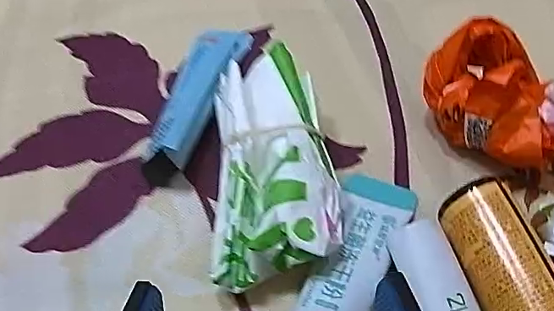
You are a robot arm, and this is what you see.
<question>For the green-white packet and the orange plastic bag, whose distance to the camera is larger? Reply in plain English.</question>
<answer>The orange plastic bag is further.</answer>
<question>Would a ruler show the green-white packet as wider than 0.8 inches? Return a boolean.</question>
<answer>true</answer>
